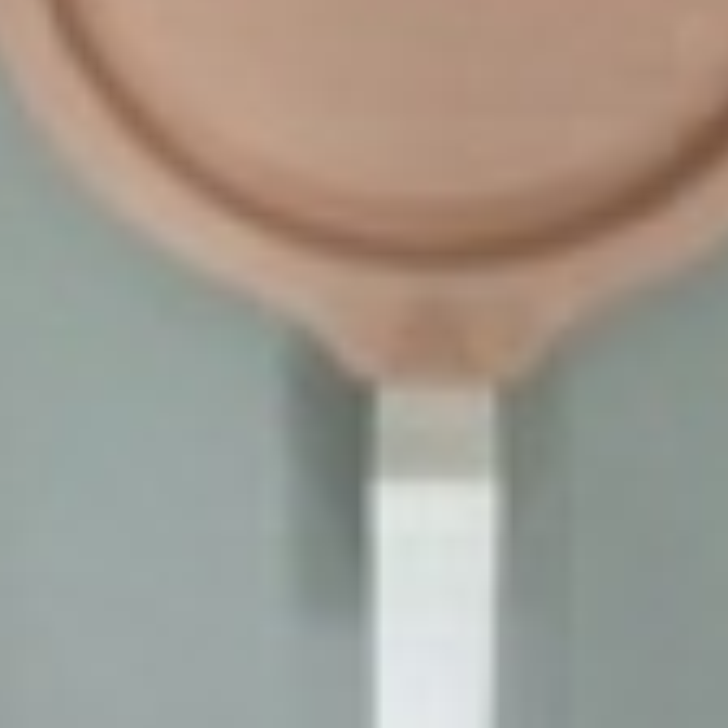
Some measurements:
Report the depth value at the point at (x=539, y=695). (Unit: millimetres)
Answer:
370 mm
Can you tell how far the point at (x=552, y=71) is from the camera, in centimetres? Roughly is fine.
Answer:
29 cm
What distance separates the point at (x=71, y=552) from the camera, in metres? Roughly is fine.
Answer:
0.35 m
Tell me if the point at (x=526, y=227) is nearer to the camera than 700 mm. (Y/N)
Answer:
Y
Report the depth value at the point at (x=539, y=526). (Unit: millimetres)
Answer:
347 mm
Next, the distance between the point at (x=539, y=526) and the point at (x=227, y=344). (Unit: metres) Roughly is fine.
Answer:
0.07 m
